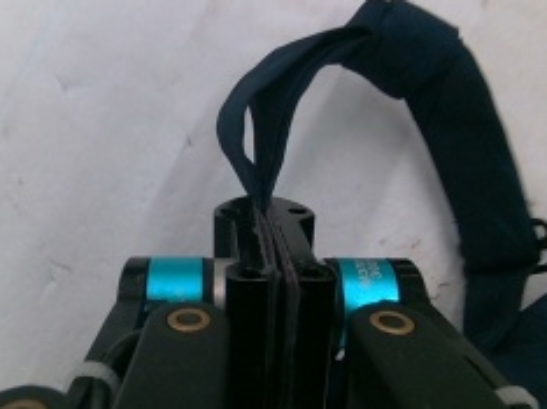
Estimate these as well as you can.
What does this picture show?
A black robotic gripper with bright blue bands pinches a looped, dark navy fabric strap above a pale, marked surface.
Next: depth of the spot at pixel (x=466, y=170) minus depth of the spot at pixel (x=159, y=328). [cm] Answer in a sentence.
Relative to the spot at pixel (x=159, y=328), the spot at pixel (x=466, y=170) is further back by 5.5 cm.
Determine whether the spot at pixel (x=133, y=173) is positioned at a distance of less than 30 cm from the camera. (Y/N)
Y
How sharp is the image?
It is somewhat soft and grainy, with little fine detail.
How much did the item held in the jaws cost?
Can't tell from the photo.
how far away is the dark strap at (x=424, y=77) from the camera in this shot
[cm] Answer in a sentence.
From where the picture was taken, the dark strap at (x=424, y=77) is about 12.7 cm away.
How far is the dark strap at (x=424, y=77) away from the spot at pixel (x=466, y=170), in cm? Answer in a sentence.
The dark strap at (x=424, y=77) and the spot at pixel (x=466, y=170) sit about 2.4 cm from each other.
